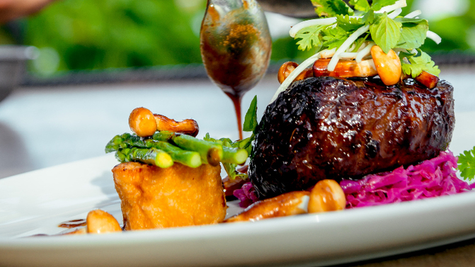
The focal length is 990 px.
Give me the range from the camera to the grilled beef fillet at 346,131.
roughly 43.4 cm
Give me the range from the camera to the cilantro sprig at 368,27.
roughly 45.7 cm
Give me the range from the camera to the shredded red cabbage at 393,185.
roughly 44.2 cm
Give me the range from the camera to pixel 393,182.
roughly 44.1 cm
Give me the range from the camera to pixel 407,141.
roughly 43.9 cm
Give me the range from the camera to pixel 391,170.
roughly 44.7 cm
